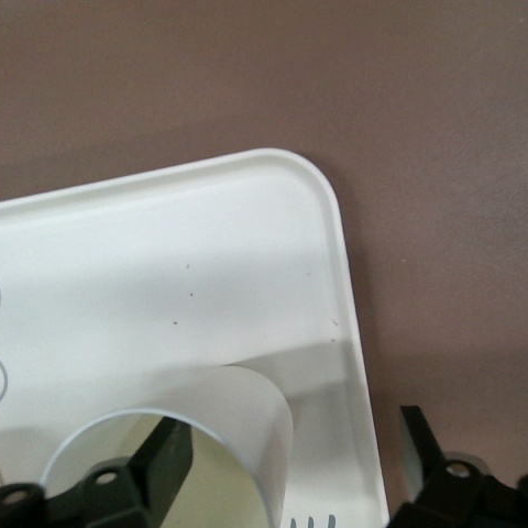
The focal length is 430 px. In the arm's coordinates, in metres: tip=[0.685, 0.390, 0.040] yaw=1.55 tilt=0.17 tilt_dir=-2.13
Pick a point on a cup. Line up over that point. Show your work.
Cup: at (227, 414)
Where the gripper would land: (311, 387)
Gap right in the picture ≈ -0.021 m
Gap up in the picture ≈ 0.008 m, after correcting for the viewing angle (in raw pixels, the point is below the landing spot)
Picture right, in the arm's axes = (cos(yaw), sin(yaw)) = (cos(1.55), sin(1.55)) = (0.021, 1.000)
Picture up, in the arm's axes = (-sin(yaw), cos(yaw)) = (-1.000, 0.021)
Move = gap right · picture right + gap up · picture up = -0.021 · (0.021, 1.000) + 0.008 · (-1.000, 0.021) = (-0.008, -0.021) m
Target = tip + move = (0.685, 0.390) + (-0.008, -0.021) = (0.677, 0.369) m
Distance to move = √((-0.008)² + (-0.021)²) = 0.022 m
Already lined up (within 0.02 m)? 0.022 ≥ 0.02, so no
